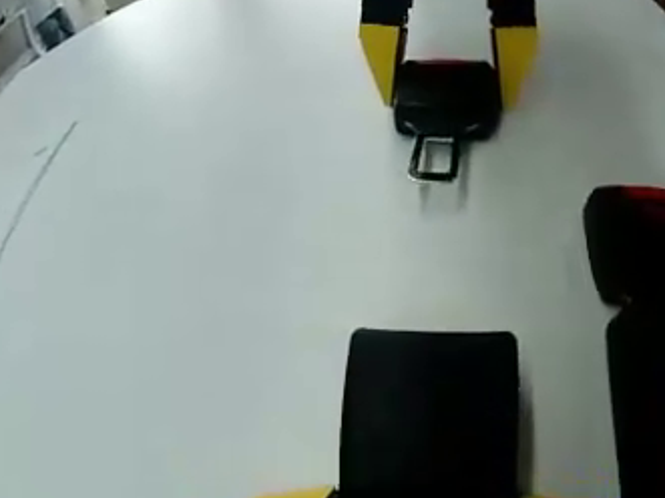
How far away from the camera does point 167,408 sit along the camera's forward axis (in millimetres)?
161

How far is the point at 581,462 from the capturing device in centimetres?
11.1

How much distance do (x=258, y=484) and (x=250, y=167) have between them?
0.523ft

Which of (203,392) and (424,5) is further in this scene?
(424,5)

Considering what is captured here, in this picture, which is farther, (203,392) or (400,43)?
(400,43)

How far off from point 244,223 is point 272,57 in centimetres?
16.6

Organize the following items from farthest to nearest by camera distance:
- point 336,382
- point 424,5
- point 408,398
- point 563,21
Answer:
1. point 424,5
2. point 563,21
3. point 336,382
4. point 408,398

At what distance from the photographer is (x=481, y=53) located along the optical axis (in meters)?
0.253

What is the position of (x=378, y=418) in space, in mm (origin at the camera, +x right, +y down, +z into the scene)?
(11, 45, 108)

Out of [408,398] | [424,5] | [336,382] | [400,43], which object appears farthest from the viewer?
[424,5]

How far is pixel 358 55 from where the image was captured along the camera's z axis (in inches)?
10.88

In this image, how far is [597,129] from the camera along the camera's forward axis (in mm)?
194

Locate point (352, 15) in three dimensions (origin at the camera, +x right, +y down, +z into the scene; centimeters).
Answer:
(0.8, -19.9, 32.4)

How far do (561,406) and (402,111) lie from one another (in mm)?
156

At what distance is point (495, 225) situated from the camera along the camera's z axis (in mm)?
173

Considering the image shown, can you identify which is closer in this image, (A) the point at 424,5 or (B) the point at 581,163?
(B) the point at 581,163

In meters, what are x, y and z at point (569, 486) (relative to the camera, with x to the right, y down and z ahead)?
(0.075, 0.079, 0.108)

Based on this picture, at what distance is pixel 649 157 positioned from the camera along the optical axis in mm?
176

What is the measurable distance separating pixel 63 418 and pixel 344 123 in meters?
0.216

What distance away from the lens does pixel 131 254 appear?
0.217m

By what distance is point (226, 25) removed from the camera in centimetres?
37.7

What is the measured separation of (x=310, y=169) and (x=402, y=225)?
6.2 centimetres
